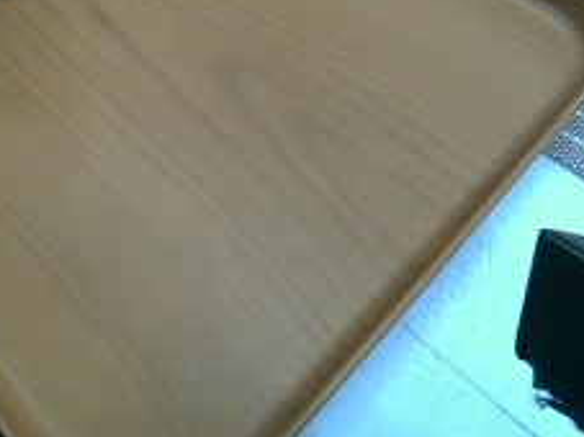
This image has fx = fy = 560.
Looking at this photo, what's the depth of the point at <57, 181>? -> That's 190 millimeters.
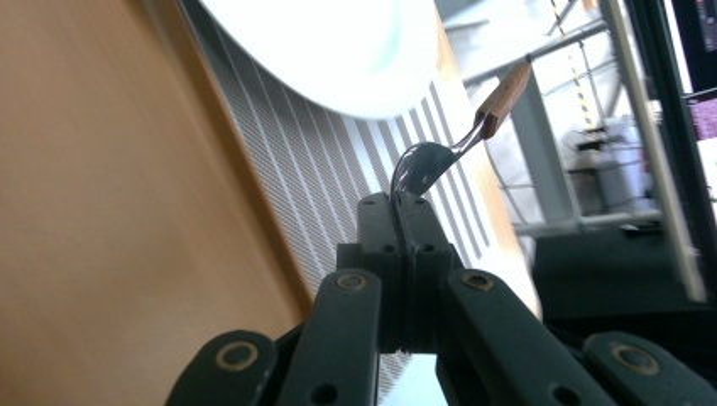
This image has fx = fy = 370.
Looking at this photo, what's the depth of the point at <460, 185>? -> That's 335 millimeters.
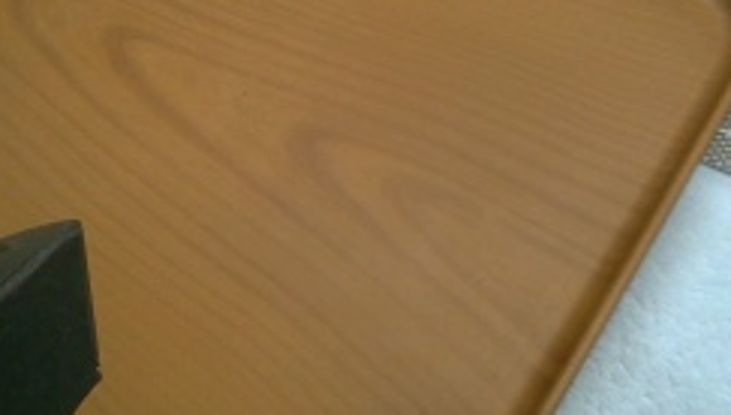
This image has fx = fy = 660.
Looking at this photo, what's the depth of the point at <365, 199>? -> That's 202 millimeters.
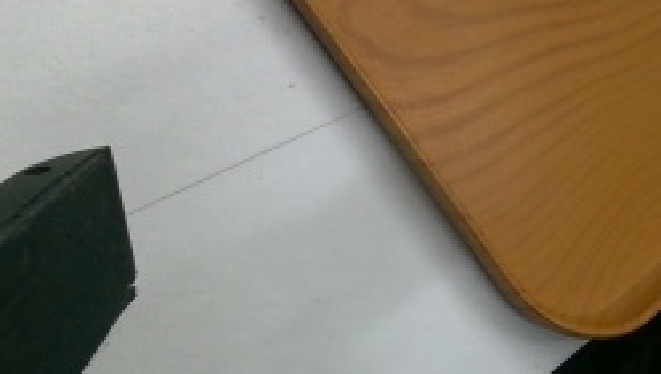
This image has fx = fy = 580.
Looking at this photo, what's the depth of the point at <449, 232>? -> That's 187 millimeters.
